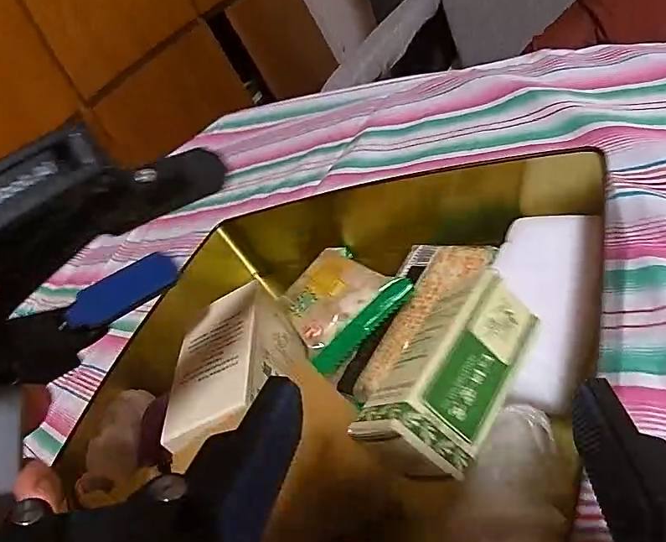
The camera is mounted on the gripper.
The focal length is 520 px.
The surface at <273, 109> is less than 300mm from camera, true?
Nope.
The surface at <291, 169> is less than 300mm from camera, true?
Nope.
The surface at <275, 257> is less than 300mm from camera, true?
Nope.
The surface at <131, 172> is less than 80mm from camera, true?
Nope.
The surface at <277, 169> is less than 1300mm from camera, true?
Yep.
